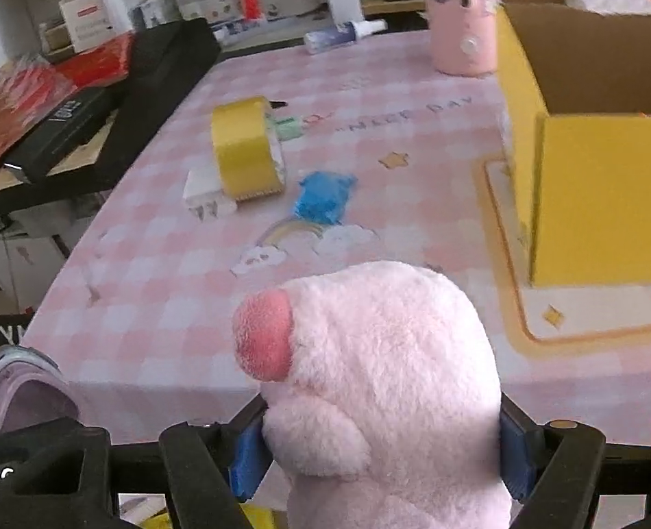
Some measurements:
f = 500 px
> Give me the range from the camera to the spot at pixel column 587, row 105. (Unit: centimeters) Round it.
41 centimeters
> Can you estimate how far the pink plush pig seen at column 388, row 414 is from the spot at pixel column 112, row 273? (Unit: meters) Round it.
0.36 meters
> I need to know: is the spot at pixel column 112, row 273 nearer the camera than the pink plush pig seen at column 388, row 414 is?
no
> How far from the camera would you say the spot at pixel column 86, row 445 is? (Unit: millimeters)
84 millimeters
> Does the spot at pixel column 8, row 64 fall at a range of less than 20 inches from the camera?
no
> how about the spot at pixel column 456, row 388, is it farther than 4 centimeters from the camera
yes
